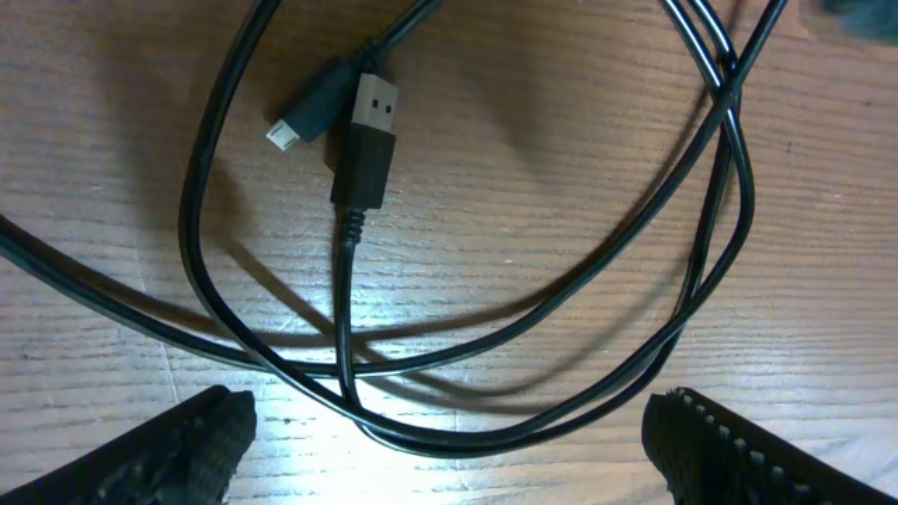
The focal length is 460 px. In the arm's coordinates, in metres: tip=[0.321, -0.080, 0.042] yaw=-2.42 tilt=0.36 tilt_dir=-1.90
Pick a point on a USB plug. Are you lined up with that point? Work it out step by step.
USB plug: at (362, 167)
Spot straight below the gripper: (397, 314)
Error right in the image ≈ -0.010 m
Error up in the image ≈ 0.048 m
Image right, in the arm's axes = (cos(yaw), sin(yaw)) = (cos(-2.42), sin(-2.42)) = (-0.751, -0.661)
Image up, in the arm's axes = (-sin(yaw), cos(yaw)) = (0.661, -0.751)
Move = error right × image right + error up × image up = -0.010 × (-0.751, -0.661) + 0.048 × (0.661, -0.751) = (0.039, -0.029) m
Target = tip + move = (0.321, -0.080) + (0.039, -0.029) = (0.360, -0.109) m
Length of the move = √(0.039² + (-0.029)²) = 0.049 m
Lined up (within 0.02 m)? 0.049 ≥ 0.02, so no
